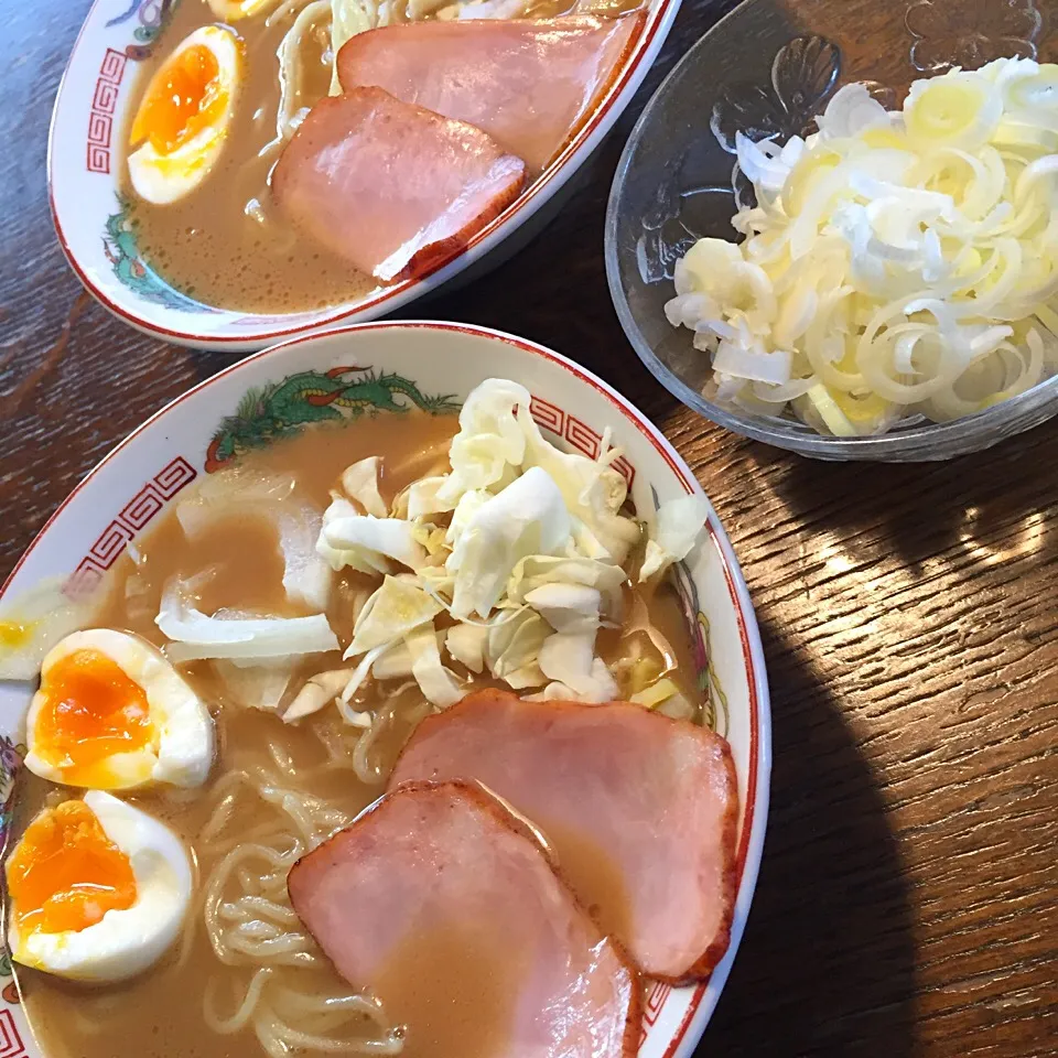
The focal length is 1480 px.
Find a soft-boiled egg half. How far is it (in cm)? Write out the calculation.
Position in the image: (95, 889)
Edge pixels: (18, 960), (165, 828)
Apparent size = sqrt((165 - 18)**2 + (960 - 828)**2) = 198 px
Actual size ~ 4.9 cm
Depth = focal length * actual size / apparent size = 1480 * 4.9 / 198 = 36.6 cm
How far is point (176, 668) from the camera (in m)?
0.389
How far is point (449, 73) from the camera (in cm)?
44.6
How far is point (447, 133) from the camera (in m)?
0.429
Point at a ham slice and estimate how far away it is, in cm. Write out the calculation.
Position in the image: (608, 813)
Edge pixels: (463, 701), (731, 909)
Apparent size = sqrt((731 - 463)**2 + (909 - 701)**2) = 339 px
Actual size ~ 7.6 cm
Depth = focal length * actual size / apparent size = 1480 * 7.6 / 339 = 33.2 cm
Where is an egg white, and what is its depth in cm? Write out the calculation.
Position in the image: (120, 927)
Edge pixels: (69, 978), (171, 832)
Apparent size = sqrt((171 - 69)**2 + (978 - 832)**2) = 178 px
Actual size ~ 4.3 cm
Depth = focal length * actual size / apparent size = 1480 * 4.3 / 178 = 35.8 cm
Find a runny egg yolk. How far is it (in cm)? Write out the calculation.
Position in the image: (89, 714)
Edge pixels: (69, 781), (106, 655)
Apparent size = sqrt((106 - 69)**2 + (781 - 655)**2) = 131 px
Actual size ~ 3.4 cm
Depth = focal length * actual size / apparent size = 1480 * 3.4 / 131 = 38.4 cm
